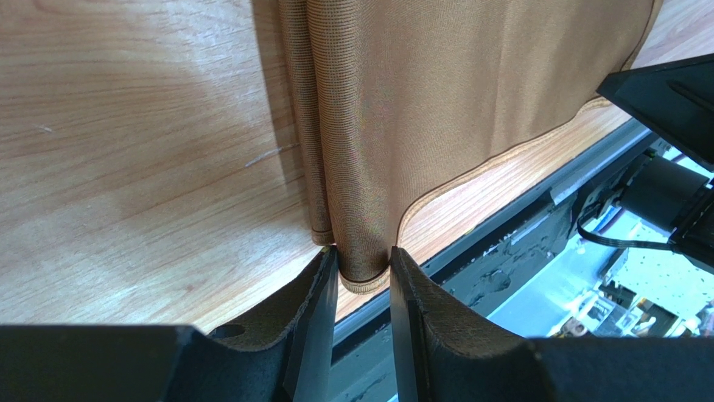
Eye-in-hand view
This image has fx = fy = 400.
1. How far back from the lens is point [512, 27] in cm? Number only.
16.1
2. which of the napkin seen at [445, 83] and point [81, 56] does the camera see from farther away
napkin seen at [445, 83]
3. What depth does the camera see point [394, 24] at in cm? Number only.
12.1
